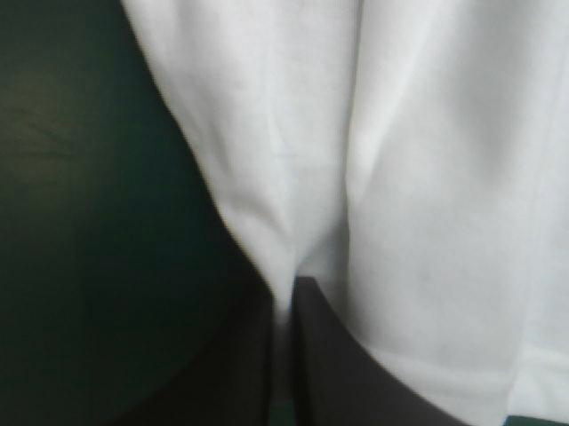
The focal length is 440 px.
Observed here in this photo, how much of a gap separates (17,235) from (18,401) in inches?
1.91

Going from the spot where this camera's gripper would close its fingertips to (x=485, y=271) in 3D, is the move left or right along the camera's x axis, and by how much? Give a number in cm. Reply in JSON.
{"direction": "right", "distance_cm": 5.2}

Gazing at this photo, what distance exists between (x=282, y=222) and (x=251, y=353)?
36mm

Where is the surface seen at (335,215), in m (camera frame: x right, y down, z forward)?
(0.014, 0.006, 0.112)

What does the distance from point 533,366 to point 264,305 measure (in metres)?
0.091

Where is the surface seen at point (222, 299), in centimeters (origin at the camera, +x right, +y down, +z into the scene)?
(-1.5, 2.8, 11.4)

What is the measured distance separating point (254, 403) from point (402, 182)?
6.6cm

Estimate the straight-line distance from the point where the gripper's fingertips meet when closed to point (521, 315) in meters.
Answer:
0.065

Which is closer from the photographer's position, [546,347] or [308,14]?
[308,14]

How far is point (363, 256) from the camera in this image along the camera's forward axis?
113 millimetres

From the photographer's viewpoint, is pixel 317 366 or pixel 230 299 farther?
pixel 230 299

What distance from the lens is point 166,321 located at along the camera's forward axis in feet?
0.376

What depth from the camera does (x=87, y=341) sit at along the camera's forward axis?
11.3 centimetres

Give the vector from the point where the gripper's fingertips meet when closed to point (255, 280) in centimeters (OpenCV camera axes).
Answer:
(-0.8, -0.9, -0.9)

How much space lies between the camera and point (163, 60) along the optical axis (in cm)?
9.4

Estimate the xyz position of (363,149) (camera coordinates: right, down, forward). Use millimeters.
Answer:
(20, -10, 107)

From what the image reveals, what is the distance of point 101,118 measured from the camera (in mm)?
96

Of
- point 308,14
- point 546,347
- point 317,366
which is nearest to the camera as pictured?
point 317,366

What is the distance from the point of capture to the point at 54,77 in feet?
0.303

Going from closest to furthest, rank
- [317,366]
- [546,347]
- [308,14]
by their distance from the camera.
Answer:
[317,366]
[308,14]
[546,347]

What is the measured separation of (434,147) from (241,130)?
0.048 meters

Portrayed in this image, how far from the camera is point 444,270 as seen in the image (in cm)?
11.6

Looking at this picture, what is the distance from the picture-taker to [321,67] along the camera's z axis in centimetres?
10.3

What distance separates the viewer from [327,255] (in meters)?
0.116

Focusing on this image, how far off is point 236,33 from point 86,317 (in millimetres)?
79

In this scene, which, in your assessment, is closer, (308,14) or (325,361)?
(325,361)

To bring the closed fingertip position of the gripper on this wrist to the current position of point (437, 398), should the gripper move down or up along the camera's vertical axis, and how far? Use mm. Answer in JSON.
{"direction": "down", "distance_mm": 28}
